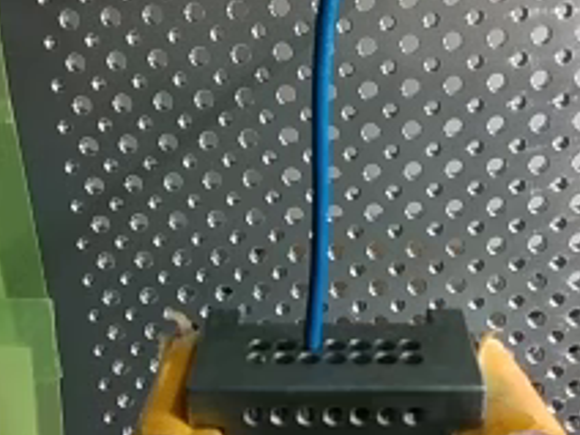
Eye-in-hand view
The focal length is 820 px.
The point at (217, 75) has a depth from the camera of 398 mm.
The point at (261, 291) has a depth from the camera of 429 mm.
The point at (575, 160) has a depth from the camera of 393 mm.
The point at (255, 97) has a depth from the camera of 400 mm.
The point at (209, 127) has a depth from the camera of 407 mm.
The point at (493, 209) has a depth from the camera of 404 mm.
